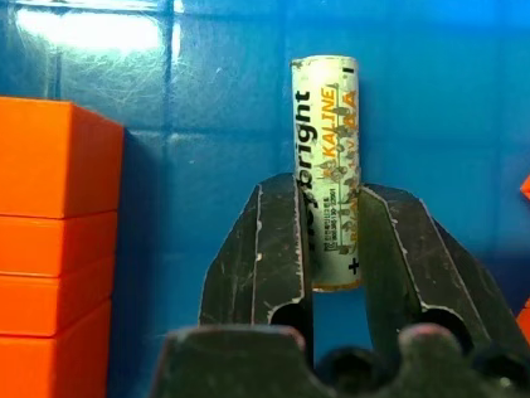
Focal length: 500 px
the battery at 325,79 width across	0.6 inches
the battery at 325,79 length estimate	2.0 inches
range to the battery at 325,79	4.1 inches
